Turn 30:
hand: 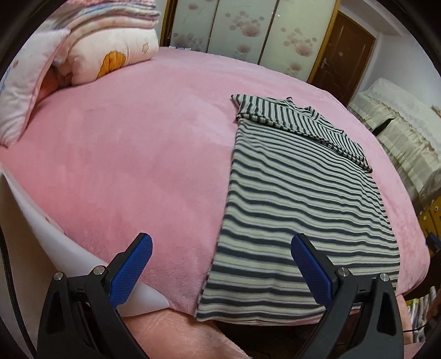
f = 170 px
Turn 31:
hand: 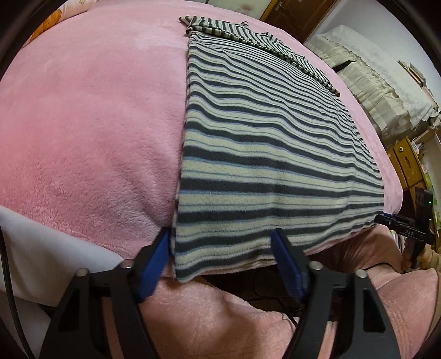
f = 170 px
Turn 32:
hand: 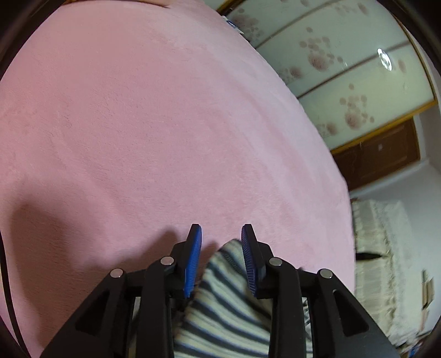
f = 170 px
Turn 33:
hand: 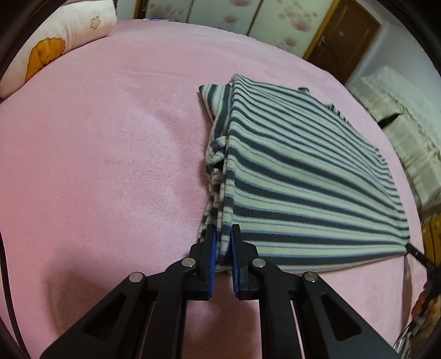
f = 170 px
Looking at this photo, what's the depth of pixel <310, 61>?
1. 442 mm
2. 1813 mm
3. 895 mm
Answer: 2.
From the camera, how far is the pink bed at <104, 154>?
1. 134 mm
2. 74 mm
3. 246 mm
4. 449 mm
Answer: 1.
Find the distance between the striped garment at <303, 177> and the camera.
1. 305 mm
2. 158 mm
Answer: 2.
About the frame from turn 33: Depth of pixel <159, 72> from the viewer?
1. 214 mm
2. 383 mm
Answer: 1.
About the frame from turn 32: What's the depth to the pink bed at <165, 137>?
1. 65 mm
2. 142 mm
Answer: 2.
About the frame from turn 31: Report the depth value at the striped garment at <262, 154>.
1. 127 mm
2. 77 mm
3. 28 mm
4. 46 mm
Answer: 1.
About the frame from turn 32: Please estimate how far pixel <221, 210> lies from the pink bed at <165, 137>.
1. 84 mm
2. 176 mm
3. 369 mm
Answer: 1.
